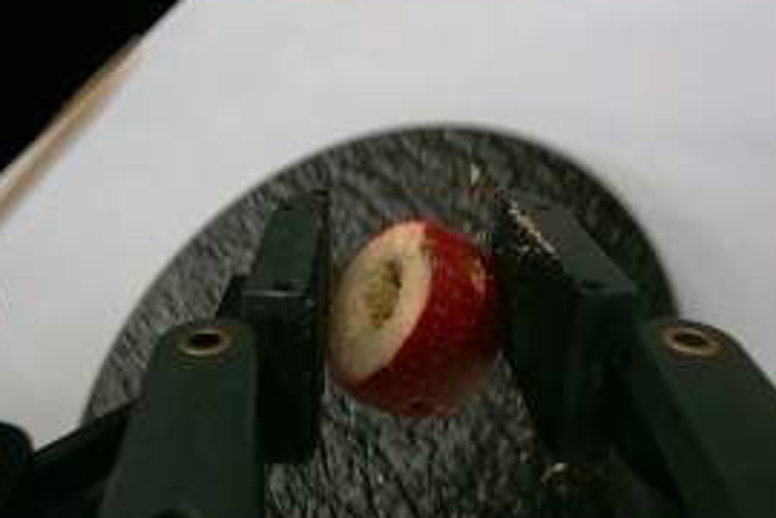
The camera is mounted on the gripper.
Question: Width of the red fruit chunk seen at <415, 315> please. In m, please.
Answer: 0.027 meters

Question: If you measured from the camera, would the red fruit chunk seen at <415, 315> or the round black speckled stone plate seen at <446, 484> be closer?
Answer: The red fruit chunk

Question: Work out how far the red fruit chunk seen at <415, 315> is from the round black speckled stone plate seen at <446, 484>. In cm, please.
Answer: 9.9 centimeters

